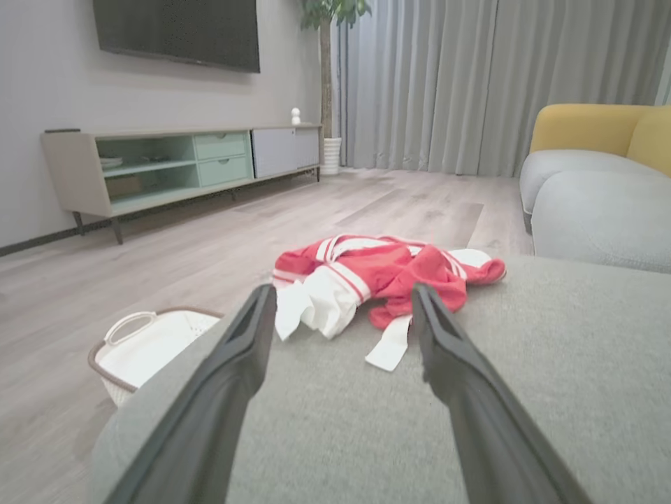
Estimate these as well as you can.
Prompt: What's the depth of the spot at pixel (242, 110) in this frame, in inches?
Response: roughly 105 inches

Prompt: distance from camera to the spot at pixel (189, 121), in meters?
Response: roughly 2.26 meters

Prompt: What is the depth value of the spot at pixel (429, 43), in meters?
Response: roughly 3.39 meters

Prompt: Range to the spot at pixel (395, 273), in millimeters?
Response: roughly 321 millimeters

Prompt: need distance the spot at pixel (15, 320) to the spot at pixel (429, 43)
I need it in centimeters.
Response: roughly 380 centimeters

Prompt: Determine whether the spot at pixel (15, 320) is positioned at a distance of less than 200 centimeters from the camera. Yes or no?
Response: yes

